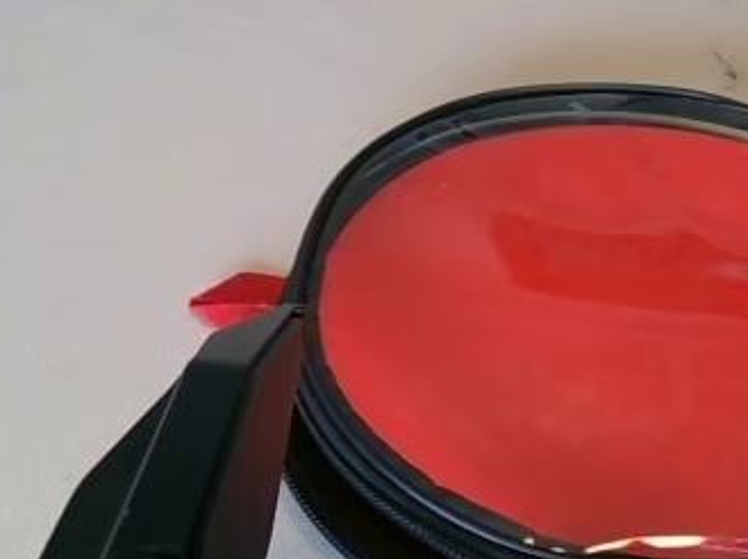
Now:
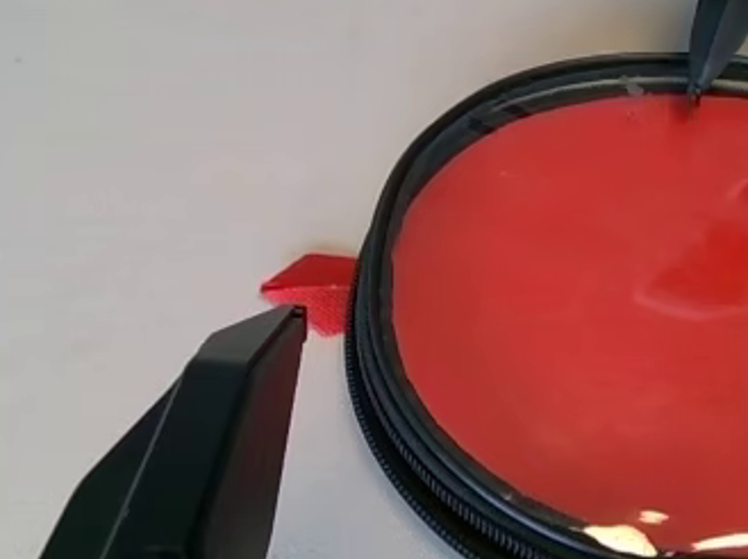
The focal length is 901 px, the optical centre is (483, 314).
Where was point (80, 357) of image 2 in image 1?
[6, 372]
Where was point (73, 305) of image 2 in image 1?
[2, 320]
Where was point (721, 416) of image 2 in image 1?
[652, 433]
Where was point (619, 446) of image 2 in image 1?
[549, 462]
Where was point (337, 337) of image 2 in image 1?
hidden
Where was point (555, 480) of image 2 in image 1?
[483, 495]
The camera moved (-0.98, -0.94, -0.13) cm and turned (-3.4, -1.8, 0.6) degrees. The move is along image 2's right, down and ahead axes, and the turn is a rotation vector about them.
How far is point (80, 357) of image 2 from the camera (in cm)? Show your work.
In image 1: (6, 372)
Lens distortion: small
Without the rotation = (6, 372) rotated by (3.4, 1.8, -0.6) degrees = (43, 323)
Disparity in x = 43 - 80 = -37 px
Pixels from centre = 43 - 483 = -440 px
Depth = (focal length × move right - pixels from centre × move ahead) / disparity = (901 × (-0.98) - (-440) × (-0.13)) / (-37) = (-882.98 - 57.2) / (-37) = -940.18 / (-37) = 25.4 cm
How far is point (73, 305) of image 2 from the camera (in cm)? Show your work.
In image 1: (2, 320)
Lens distortion: small
Without the rotation = (2, 320) rotated by (3.4, 1.8, -0.6) degrees = (37, 272)
Disparity in x = 37 - 73 = -36 px
Pixels from centre = 37 - 483 = -446 px
Depth = (focal length × move right - pixels from centre × move ahead) / disparity = (901 × (-0.98) - (-446) × (-0.13)) / (-36) = (-882.98 - 57.98) / (-36) = -940.96 / (-36) = 26.1 cm
